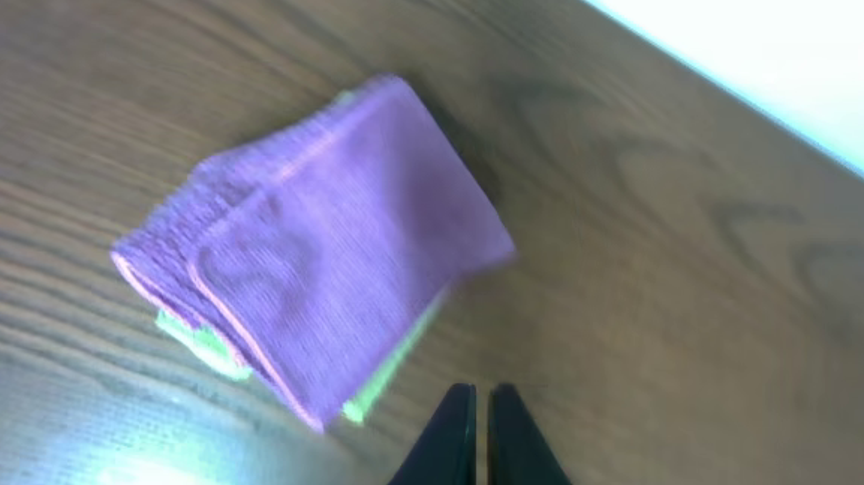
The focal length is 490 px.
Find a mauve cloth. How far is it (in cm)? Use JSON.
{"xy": [330, 223], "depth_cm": 23.9}
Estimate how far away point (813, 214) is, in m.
0.420
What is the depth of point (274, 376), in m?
0.221
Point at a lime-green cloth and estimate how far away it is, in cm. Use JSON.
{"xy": [210, 348], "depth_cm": 22.8}
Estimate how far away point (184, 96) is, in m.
0.274
